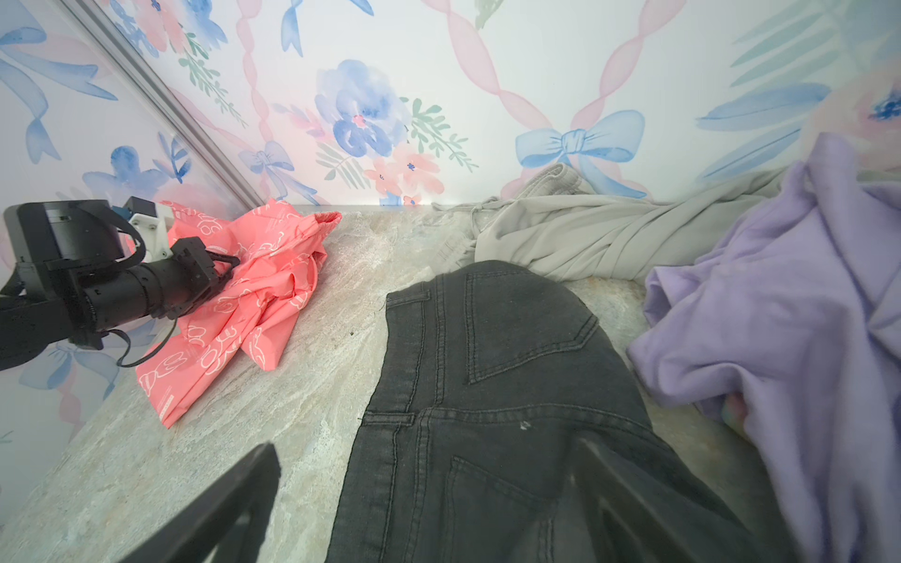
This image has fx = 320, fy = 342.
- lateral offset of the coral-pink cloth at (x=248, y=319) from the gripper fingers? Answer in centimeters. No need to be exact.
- left 25cm
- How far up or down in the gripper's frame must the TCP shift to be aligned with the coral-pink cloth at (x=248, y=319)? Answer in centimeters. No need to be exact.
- down 16cm
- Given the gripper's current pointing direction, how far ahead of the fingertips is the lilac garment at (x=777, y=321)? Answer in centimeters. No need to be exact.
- approximately 11cm
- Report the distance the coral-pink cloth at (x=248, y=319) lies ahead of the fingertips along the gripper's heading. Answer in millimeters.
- approximately 319mm
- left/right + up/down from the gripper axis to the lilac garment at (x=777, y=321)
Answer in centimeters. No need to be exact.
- right 23cm and down 3cm
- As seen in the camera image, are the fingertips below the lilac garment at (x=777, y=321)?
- yes
